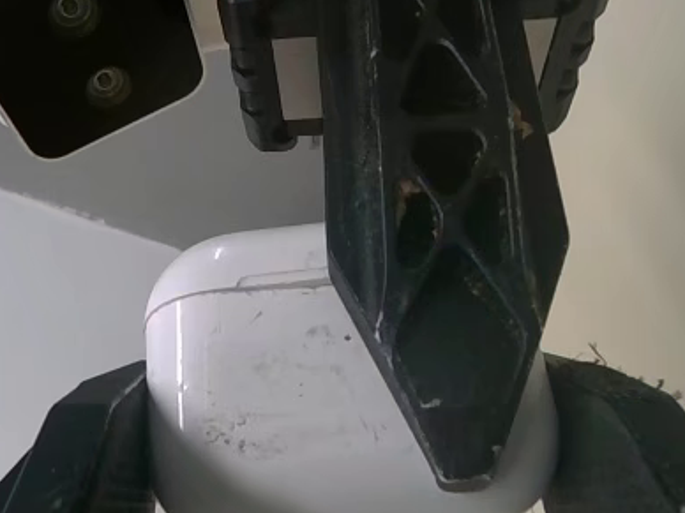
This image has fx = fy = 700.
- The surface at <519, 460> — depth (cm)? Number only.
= 8.2
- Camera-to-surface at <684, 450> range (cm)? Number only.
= 7.0
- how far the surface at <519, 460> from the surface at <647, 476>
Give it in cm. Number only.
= 1.7
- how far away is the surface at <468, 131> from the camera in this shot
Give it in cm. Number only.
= 8.2
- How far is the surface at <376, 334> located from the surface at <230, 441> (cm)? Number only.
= 2.3
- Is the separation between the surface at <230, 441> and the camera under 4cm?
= no
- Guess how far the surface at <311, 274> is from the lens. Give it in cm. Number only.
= 8.9
